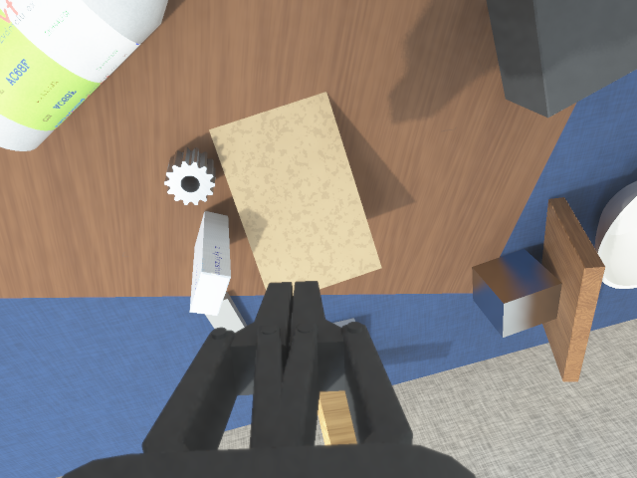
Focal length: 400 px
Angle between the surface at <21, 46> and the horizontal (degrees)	5
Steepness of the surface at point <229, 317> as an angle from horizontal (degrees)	0
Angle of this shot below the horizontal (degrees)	54
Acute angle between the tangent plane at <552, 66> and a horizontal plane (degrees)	0
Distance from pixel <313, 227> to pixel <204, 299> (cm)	7.6
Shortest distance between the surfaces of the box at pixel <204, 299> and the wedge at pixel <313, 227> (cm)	1.1
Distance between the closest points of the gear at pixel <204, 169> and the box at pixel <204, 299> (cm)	1.6
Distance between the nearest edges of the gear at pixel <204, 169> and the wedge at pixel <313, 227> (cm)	0.5
